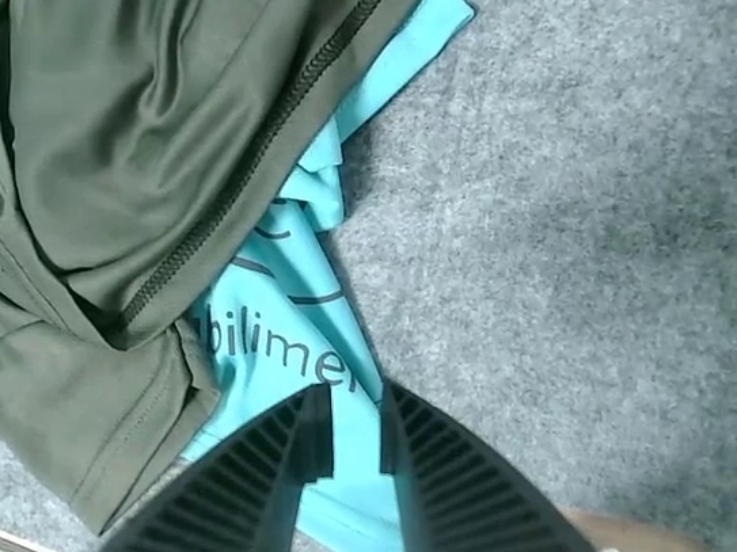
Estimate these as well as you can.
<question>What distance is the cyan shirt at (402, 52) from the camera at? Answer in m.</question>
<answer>0.229</answer>
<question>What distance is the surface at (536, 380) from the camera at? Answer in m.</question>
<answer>0.229</answer>
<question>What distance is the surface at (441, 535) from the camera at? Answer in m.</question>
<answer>0.080</answer>
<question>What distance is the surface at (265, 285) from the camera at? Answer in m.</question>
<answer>0.225</answer>
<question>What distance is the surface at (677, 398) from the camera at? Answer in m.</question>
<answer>0.219</answer>
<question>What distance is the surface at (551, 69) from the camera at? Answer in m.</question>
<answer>0.226</answer>
